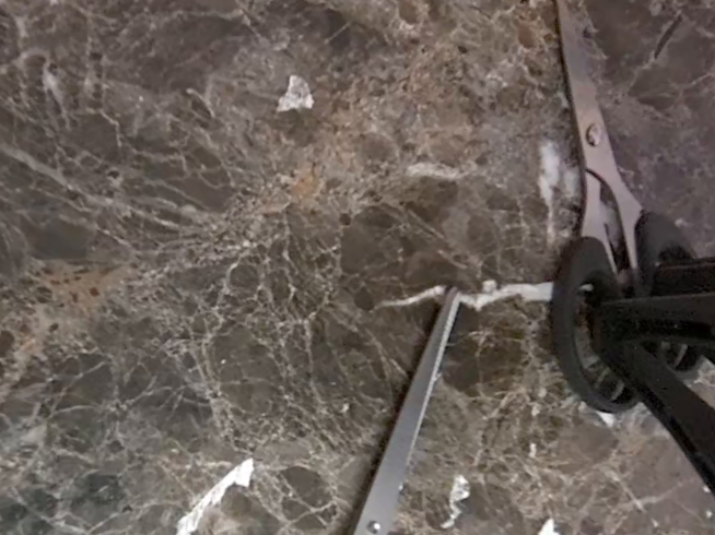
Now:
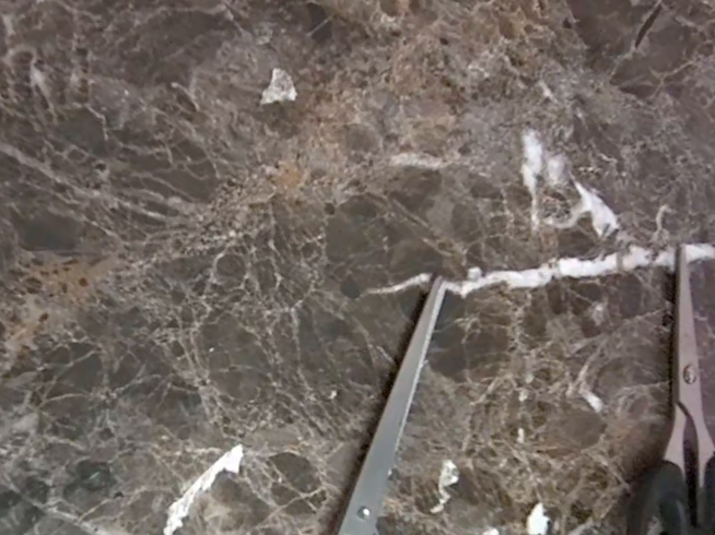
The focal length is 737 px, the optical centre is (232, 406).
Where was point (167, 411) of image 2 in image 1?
[178, 423]
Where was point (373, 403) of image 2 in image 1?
[385, 417]
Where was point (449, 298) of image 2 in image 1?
[463, 311]
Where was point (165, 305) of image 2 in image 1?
[177, 315]
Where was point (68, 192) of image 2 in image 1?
[80, 200]
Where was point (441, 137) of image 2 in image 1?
[458, 147]
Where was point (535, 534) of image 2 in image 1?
out of view
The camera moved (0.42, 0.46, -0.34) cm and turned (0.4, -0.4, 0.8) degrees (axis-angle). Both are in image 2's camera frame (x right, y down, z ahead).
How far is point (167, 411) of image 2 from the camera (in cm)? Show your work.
In image 1: (178, 423)
Lens distortion: small
Without the rotation = (178, 423) rotated by (-0.4, 0.4, -0.8) degrees = (183, 429)
Disparity in y = 429 - 411 = 18 px
Pixels from centre = 429 - 406 = 23 px
Depth = (focal length · move down - pixels from centre · move ahead) / disparity = (737 · 0.46 - 23 · (-0.34)) / 18 = (339.02 - (-7.82)) / 18 = 346.84 / 18 = 19.3 cm
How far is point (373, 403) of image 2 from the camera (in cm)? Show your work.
In image 1: (385, 417)
Lens distortion: small
Without the rotation = (385, 417) rotated by (-0.4, 0.4, -0.8) degrees = (391, 420)
Disparity in x = 391 - 373 = 18 px
Pixels from centre = 391 - 232 = 159 px
Depth = (focal length · move right - pixels from centre · move ahead) / disparity = (737 · 0.42 - 159 · (-0.34)) / 18 = (309.54 - (-54.06)) / 18 = 363.6 / 18 = 20.2 cm
